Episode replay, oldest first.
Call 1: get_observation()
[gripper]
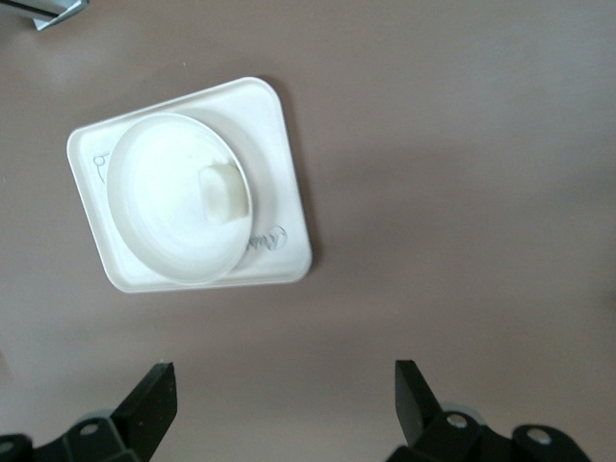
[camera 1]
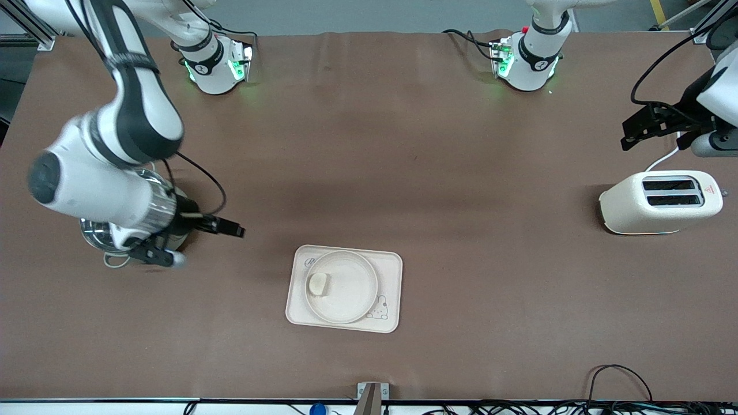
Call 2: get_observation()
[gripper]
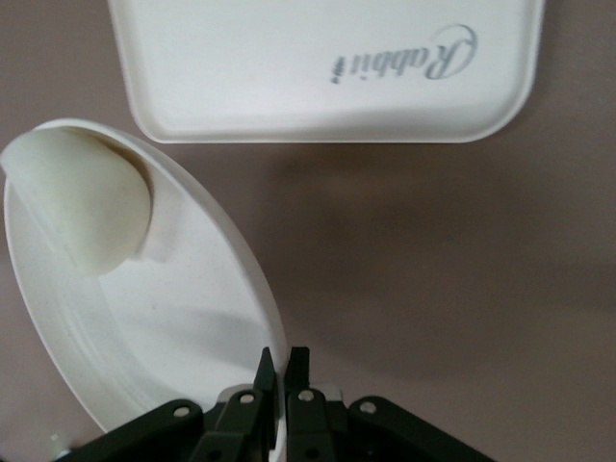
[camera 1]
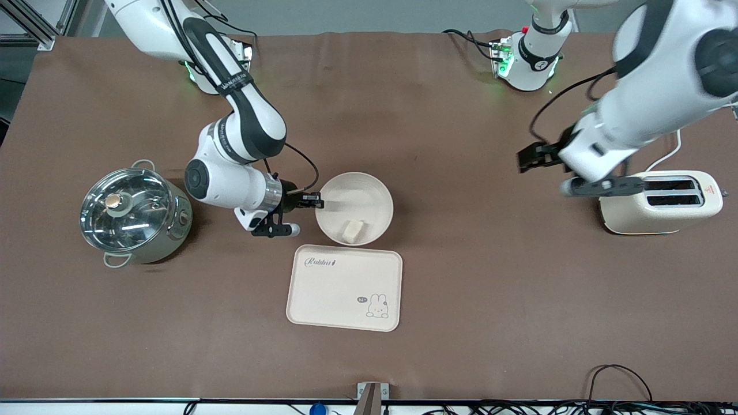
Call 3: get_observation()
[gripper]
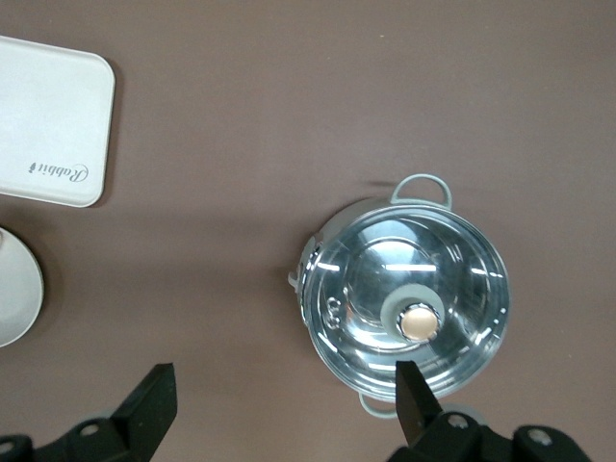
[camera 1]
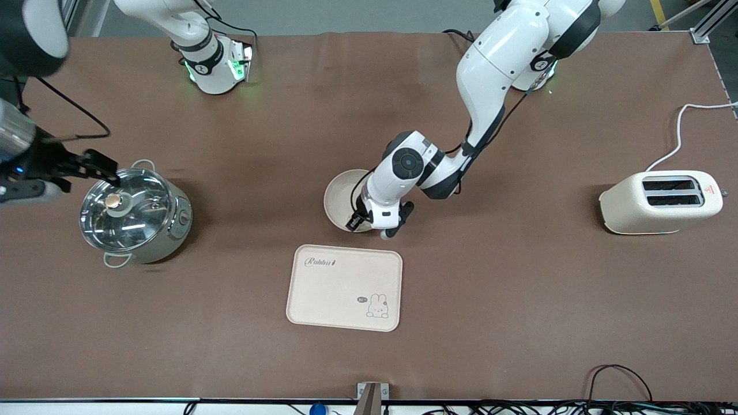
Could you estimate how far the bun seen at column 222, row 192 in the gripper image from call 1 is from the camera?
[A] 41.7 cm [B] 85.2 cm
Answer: A
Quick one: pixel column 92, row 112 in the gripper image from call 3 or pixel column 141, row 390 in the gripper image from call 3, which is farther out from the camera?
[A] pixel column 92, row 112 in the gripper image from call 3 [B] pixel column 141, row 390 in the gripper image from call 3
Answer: A
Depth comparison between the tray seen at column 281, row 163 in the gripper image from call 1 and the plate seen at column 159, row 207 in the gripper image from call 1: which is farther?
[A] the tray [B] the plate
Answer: B
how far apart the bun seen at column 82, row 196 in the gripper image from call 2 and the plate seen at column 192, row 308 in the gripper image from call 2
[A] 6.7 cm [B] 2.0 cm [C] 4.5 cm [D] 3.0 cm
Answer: A
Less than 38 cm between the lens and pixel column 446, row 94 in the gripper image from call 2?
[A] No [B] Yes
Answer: B
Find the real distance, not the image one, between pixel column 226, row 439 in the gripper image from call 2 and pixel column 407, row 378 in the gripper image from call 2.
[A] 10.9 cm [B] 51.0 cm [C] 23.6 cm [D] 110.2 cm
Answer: C
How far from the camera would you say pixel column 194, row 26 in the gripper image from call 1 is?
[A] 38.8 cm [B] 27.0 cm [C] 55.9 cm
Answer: A
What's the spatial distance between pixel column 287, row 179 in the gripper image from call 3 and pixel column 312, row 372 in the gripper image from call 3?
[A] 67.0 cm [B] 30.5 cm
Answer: B
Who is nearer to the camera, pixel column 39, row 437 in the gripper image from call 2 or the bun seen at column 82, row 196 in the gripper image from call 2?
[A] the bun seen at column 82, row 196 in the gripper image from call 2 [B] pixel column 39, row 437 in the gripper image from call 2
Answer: A
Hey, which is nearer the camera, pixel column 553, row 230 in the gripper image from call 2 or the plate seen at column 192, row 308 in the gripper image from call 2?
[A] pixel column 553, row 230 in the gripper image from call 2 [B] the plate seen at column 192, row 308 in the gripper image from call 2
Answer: B
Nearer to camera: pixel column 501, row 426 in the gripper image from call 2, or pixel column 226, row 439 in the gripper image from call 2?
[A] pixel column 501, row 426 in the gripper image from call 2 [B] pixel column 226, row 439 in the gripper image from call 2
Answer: B
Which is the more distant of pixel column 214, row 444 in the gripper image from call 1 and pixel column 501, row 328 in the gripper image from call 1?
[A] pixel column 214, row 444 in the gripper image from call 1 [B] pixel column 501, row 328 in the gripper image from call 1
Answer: A
